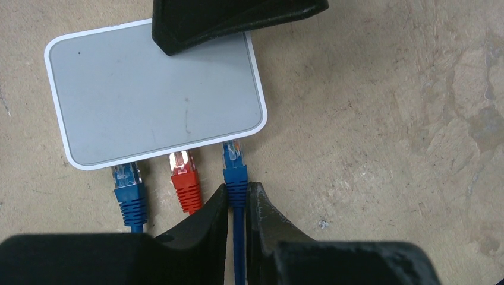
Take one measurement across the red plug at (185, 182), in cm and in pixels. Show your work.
Real size ≈ 1.4 cm
Endpoints: (173, 185), (198, 180)
Size in pixels = √((198 − 173)² + (185 − 180)²) = 25 px
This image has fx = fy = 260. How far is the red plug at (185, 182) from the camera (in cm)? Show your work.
Distance = focal length × real size ÷ size in pixels = 260 × 1.4 ÷ 25 = 14.6 cm
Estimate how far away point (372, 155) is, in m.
0.157
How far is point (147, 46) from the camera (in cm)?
12.8
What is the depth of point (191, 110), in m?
0.129
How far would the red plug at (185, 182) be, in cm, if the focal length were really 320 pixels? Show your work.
Distance = focal length × real size ÷ size in pixels = 320 × 1.4 ÷ 25 = 17.9 cm
